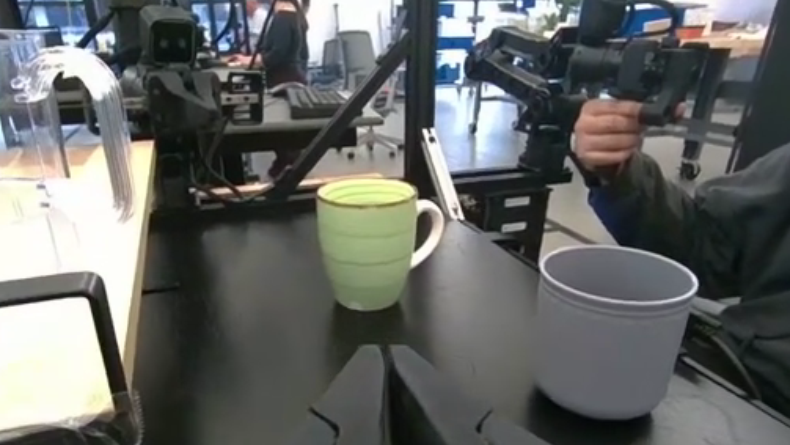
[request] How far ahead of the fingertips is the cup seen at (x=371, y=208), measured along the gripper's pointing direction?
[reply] Something like 30.4 centimeters.
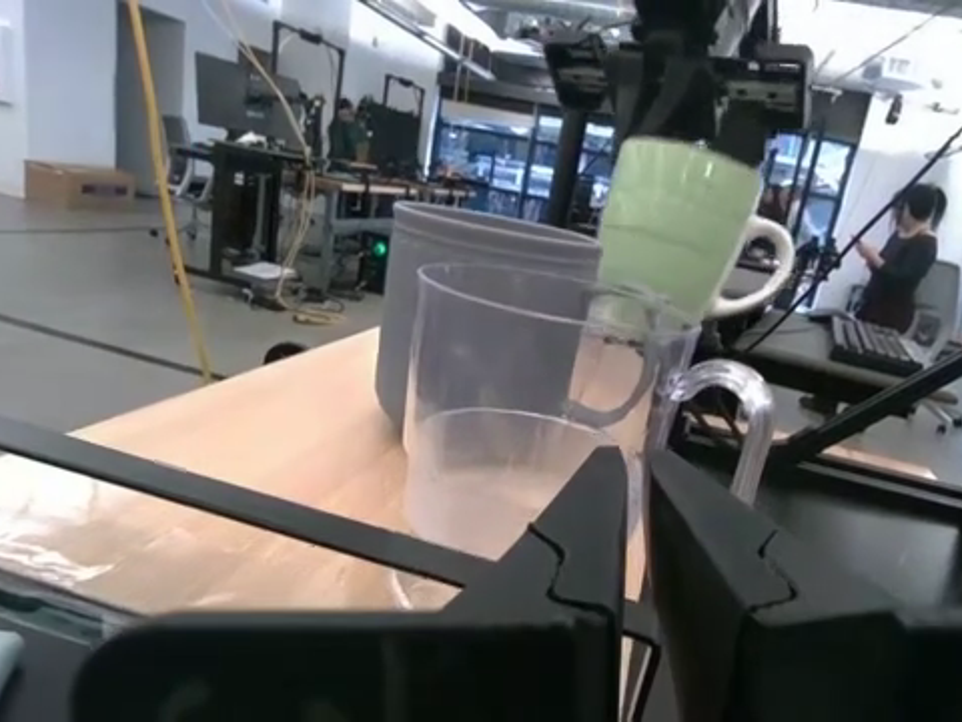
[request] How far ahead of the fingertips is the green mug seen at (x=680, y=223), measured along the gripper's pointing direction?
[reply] Something like 28.6 centimeters.
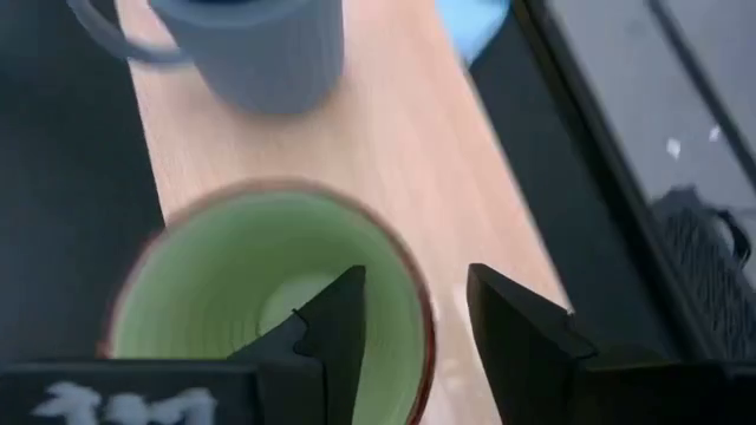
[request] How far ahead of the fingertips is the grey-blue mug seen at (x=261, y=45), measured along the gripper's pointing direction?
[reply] Something like 8.8 centimeters.
